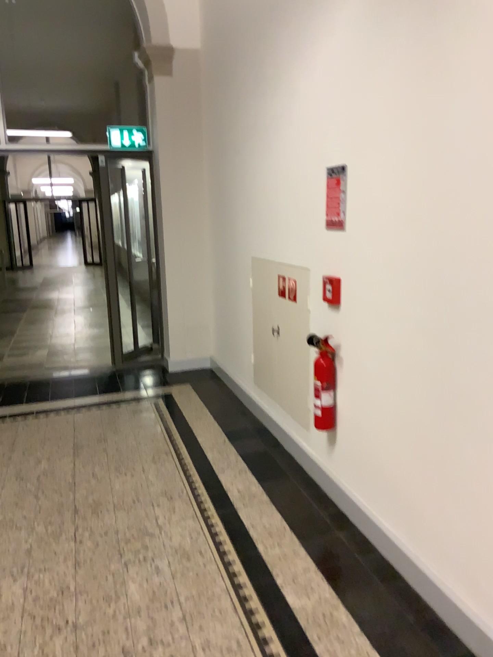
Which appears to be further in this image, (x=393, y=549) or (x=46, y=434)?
(x=46, y=434)

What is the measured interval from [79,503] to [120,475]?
1.20 ft

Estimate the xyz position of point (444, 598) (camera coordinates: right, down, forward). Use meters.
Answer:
(0.74, 1.03, 2.03)

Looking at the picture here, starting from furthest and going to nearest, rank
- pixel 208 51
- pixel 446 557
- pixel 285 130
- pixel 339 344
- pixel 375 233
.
pixel 208 51, pixel 285 130, pixel 339 344, pixel 375 233, pixel 446 557

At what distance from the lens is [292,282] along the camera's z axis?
3312 mm

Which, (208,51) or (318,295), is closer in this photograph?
(318,295)

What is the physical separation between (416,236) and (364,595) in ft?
4.80

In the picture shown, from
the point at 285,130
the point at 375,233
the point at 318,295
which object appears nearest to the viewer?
the point at 375,233

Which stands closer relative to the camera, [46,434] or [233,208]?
[46,434]

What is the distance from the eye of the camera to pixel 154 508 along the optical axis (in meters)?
2.95

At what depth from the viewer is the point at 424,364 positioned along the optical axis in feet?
6.90

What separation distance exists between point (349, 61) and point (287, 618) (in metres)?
2.36

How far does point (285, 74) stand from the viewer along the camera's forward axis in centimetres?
317

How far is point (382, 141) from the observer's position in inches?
88.6

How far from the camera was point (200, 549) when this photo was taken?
8.43ft

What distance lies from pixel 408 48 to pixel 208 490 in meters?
2.42

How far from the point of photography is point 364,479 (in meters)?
2.63

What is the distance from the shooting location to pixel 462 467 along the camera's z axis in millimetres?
1920

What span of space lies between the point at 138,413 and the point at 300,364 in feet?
5.68

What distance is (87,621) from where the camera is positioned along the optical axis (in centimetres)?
212

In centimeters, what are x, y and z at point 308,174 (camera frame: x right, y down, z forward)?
(34, -80, 298)

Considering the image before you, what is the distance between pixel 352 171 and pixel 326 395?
1128 mm

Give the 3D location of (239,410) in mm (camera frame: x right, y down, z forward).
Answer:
(-54, 722, 4387)
